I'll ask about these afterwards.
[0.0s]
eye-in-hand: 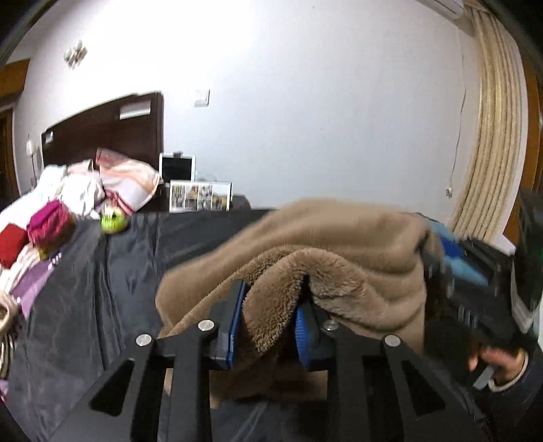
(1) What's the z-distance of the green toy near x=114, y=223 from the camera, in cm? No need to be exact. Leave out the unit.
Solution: 39
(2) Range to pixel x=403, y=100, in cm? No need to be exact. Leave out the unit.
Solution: 77
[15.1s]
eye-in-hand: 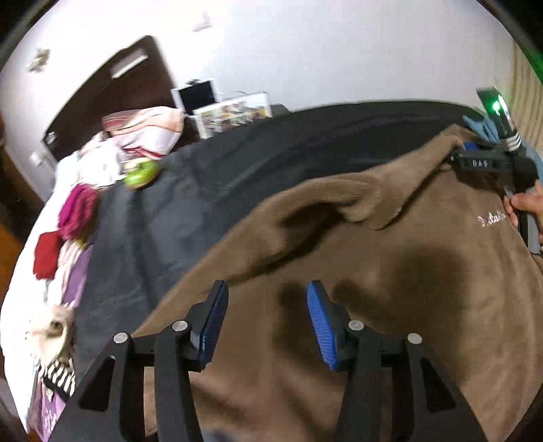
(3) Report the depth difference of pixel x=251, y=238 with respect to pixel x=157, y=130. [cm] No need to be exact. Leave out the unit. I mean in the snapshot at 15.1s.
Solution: -61
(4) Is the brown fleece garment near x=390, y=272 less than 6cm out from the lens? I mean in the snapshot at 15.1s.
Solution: Nope
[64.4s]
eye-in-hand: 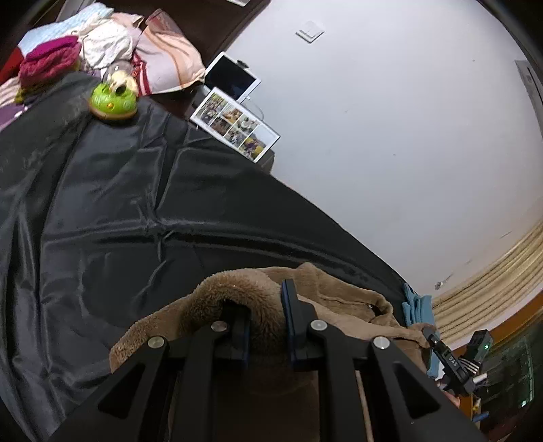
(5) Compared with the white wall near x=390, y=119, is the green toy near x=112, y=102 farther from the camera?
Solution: Nope
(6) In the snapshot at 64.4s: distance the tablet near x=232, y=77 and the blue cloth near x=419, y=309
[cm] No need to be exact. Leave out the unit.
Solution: 98
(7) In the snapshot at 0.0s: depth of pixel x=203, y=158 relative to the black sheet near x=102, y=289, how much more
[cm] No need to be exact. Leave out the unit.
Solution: 81
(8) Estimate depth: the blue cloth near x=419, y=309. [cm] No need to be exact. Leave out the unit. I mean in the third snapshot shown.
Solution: 45
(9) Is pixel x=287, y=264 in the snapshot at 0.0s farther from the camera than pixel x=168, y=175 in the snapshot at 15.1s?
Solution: Nope
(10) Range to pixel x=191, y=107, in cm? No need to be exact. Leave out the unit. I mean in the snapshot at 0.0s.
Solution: 93
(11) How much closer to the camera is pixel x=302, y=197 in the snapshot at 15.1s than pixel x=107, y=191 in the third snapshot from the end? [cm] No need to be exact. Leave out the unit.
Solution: 84
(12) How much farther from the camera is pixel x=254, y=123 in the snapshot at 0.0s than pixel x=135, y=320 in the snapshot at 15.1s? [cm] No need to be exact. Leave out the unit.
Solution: 77
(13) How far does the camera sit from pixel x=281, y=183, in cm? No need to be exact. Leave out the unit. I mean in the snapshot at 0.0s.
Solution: 110
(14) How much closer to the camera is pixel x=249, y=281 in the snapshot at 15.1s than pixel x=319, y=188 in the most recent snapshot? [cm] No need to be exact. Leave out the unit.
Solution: 78
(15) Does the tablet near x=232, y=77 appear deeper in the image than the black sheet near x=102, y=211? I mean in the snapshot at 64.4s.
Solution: Yep
